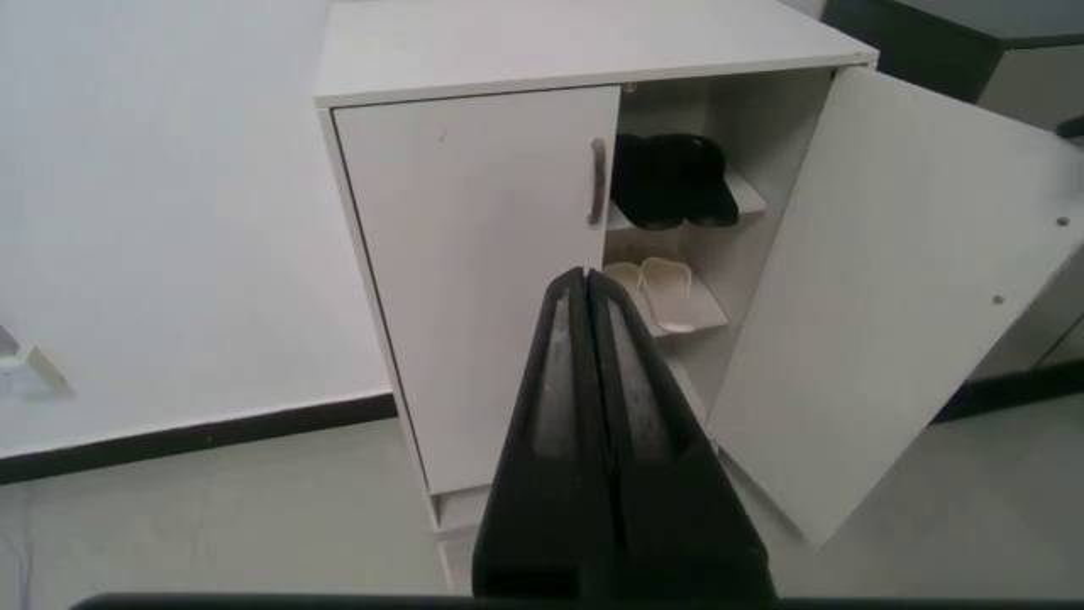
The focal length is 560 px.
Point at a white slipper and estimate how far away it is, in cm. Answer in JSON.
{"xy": [664, 273], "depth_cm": 98.6}
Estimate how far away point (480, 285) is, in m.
0.650
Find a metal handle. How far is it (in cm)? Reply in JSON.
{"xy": [600, 143], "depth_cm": 56.1}
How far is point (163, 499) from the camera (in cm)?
109.8
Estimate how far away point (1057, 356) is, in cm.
126.6
